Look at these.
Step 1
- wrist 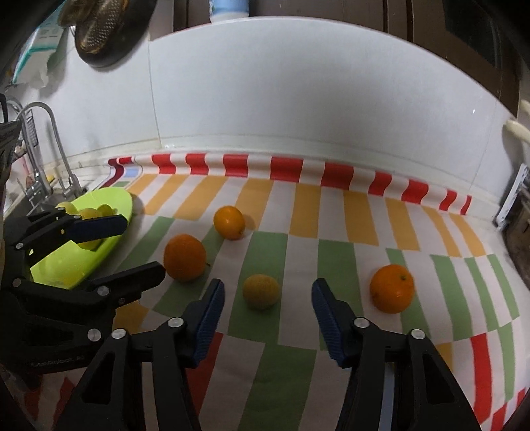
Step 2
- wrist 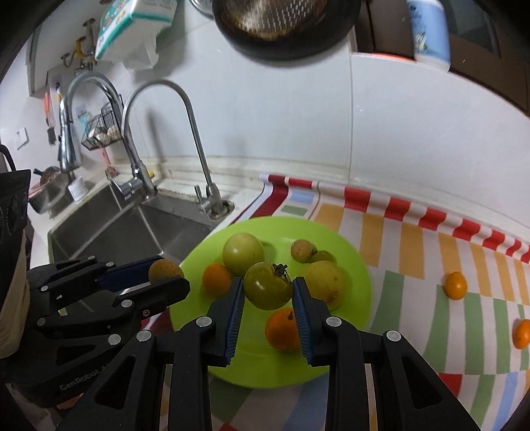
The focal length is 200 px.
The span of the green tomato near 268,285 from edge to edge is 2.7cm.
